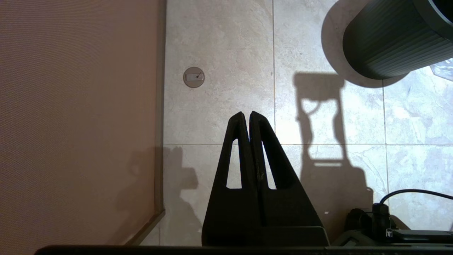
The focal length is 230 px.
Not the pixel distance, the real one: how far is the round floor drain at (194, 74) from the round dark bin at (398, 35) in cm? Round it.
The Euclidean distance from the round floor drain at (194, 74) to the round dark bin at (398, 35) measures 46 cm.

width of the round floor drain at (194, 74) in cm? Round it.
Width-wise, the round floor drain at (194, 74) comes in at 6 cm.

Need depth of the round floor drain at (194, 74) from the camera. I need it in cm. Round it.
The depth of the round floor drain at (194, 74) is 63 cm.

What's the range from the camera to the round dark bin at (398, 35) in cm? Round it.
Along the camera's viewing axis, the round dark bin at (398, 35) is 43 cm out.

